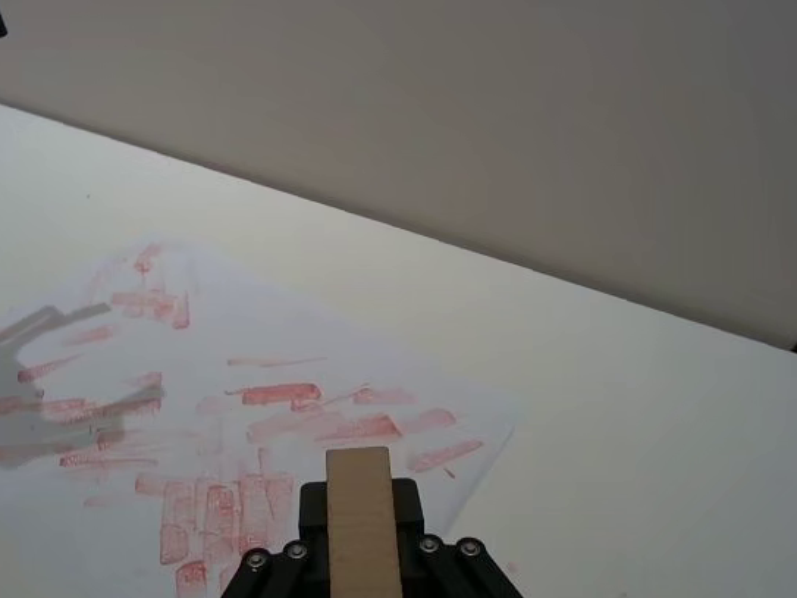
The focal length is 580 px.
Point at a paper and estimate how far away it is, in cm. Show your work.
Pixel: (137, 426)
Edge pixels: (59, 580), (308, 300)
Span in the image = √((308 - 59)² + (580 - 300)²) = 375 px
Actual span ≈ 21.5 cm
Distance from the camera = focal length · actual span / span in the image = 580 · 21.5 / 375 = 33.3 cm
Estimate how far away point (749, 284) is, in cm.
36.2
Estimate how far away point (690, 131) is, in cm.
32.7
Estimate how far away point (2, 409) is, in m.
0.311
